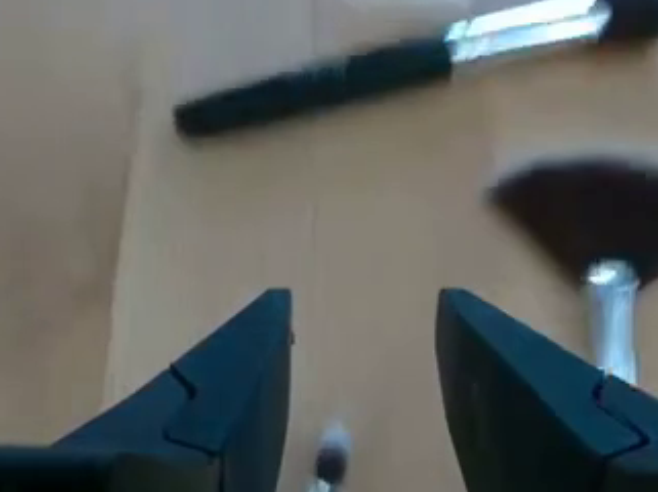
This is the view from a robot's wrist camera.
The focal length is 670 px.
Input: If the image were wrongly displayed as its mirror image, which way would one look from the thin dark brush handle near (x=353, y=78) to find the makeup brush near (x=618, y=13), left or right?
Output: left
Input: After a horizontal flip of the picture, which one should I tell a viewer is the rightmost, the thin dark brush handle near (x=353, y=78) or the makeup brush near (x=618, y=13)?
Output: the thin dark brush handle
